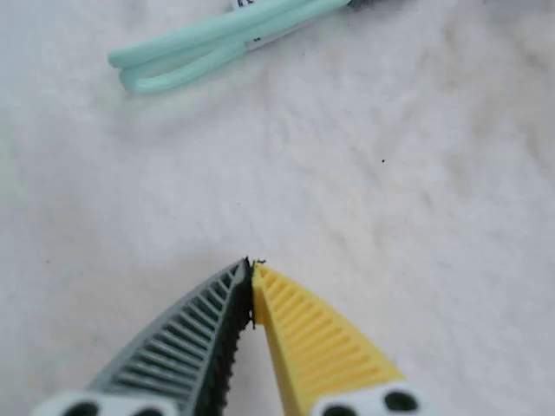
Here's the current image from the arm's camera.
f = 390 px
<question>How far into the scene is the spot at pixel (460, 78), counting from the camera?
A: 3.7 inches
B: 2.2 inches
C: 10.8 inches
D: 6.3 inches</question>
<answer>D</answer>
<question>Give an estimate of the distance between the spot at pixel (460, 78) and the spot at pixel (414, 55).
A: 0.1 inches
B: 0.2 inches
C: 0.4 inches
D: 0.8 inches</question>
<answer>D</answer>
<question>Need depth of the spot at pixel (12, 322) from the camera.
A: 6.6 inches
B: 10.9 inches</question>
<answer>A</answer>
